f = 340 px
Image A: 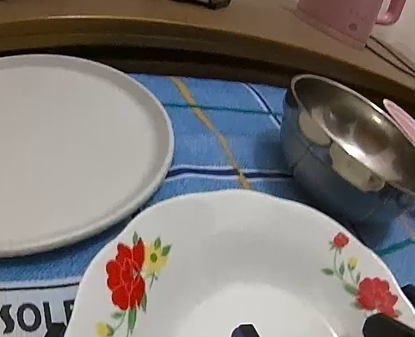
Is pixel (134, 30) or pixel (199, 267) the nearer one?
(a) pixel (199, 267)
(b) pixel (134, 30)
a
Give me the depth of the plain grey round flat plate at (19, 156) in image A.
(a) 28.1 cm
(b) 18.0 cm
b
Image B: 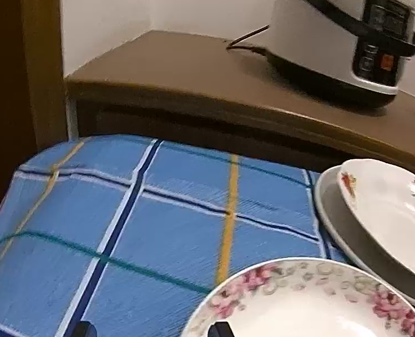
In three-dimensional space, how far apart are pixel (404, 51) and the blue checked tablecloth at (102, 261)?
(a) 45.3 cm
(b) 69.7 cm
a
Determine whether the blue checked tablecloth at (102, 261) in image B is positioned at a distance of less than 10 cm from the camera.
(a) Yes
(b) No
b
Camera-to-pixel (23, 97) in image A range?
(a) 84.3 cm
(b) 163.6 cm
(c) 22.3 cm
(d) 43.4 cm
c
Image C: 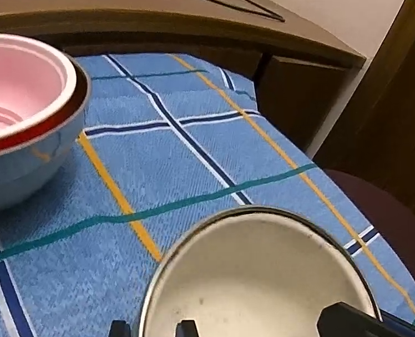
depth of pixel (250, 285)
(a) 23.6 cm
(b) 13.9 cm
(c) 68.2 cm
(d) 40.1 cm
b
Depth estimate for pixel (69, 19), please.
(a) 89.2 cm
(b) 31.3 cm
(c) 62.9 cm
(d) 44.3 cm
b
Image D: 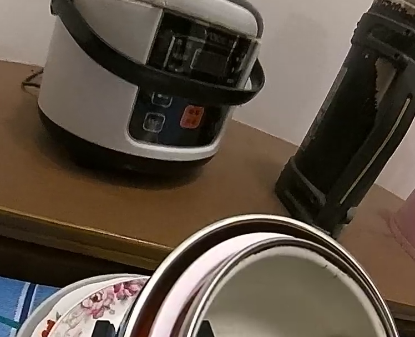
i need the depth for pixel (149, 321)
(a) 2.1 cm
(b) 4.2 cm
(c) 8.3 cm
c
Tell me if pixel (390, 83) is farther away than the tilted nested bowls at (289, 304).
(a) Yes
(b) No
a
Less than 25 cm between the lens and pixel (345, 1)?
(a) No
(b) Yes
a
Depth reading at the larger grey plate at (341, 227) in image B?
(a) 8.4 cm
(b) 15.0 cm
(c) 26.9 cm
c
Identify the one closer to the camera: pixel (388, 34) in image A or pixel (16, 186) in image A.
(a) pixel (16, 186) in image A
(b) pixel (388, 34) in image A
a
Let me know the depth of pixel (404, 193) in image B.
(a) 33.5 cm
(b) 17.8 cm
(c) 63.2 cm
a
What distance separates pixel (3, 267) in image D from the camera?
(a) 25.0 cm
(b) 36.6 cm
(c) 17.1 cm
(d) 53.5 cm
a
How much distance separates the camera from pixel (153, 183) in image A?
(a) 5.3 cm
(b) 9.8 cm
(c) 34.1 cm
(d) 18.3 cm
d
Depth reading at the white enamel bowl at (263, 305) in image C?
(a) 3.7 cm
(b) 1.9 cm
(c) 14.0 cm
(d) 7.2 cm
c
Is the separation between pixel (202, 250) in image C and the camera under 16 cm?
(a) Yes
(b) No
a
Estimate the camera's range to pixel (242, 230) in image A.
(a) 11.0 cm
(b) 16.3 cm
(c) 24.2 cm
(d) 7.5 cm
b
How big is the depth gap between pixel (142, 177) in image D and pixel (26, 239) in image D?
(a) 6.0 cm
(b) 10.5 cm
b
